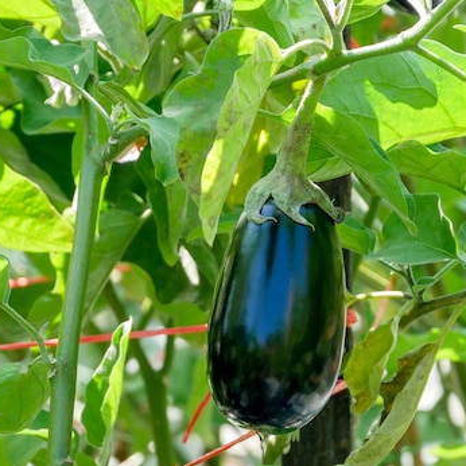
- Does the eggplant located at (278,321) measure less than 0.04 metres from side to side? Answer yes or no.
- no
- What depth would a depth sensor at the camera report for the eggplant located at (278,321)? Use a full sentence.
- Relative to the camera, the eggplant located at (278,321) sits at a depth of 1.24 metres.
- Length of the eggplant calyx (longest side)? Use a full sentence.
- Physically, the eggplant calyx is about 0.06 metres in length.
